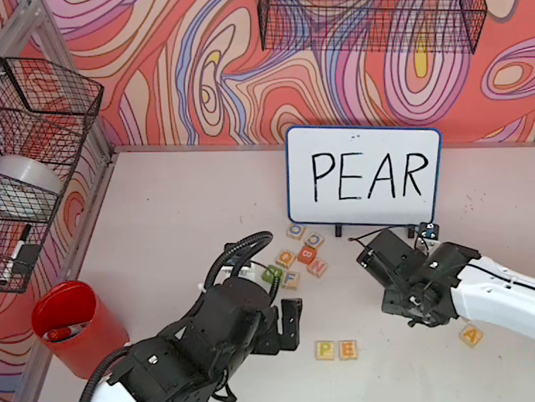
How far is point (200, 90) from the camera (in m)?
1.142
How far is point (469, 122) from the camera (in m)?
1.220
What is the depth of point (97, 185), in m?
1.212
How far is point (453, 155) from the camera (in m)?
1.204
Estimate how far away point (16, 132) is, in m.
0.787
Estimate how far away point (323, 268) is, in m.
1.009
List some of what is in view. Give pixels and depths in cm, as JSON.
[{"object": "white tape roll", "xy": [15, 185], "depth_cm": 70.7}, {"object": "red plastic cup", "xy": [65, 313], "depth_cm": 81.8}]
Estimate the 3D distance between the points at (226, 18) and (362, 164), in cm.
38.9
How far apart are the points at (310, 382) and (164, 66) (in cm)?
70.3
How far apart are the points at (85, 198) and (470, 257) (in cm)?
92.6
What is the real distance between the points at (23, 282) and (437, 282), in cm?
53.6
